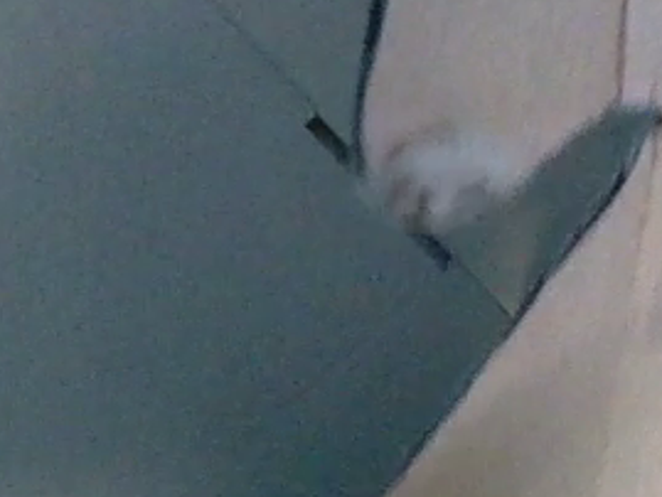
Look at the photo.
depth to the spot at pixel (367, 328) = 25.9 cm.
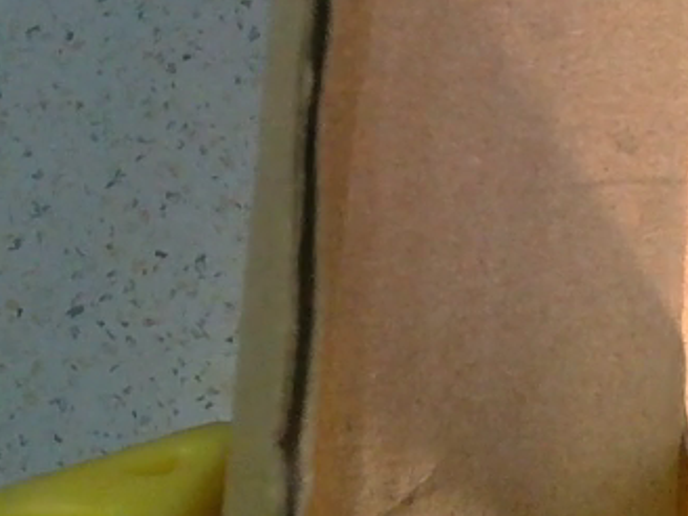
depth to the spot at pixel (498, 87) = 7.5 cm.
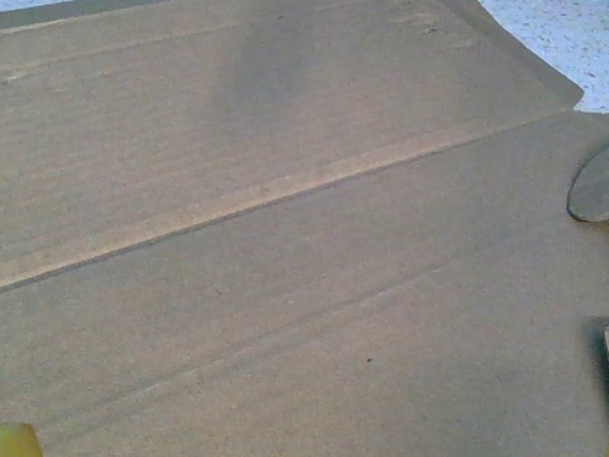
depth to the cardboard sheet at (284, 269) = 19.3 cm.
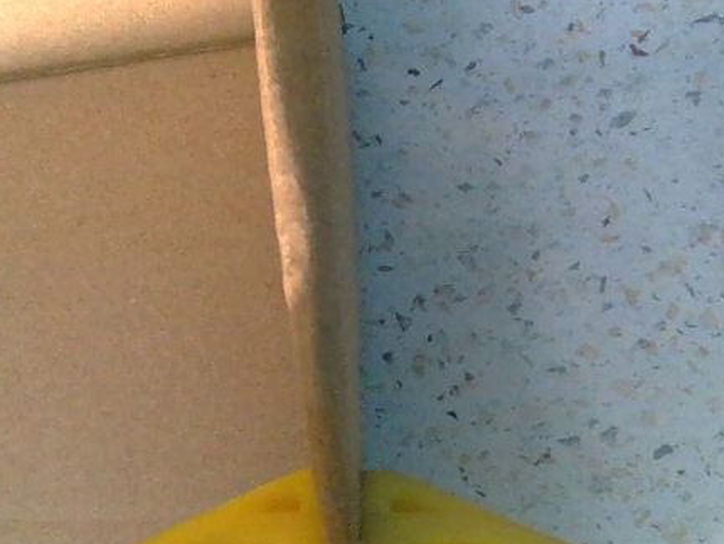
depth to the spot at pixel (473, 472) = 12.0 cm.
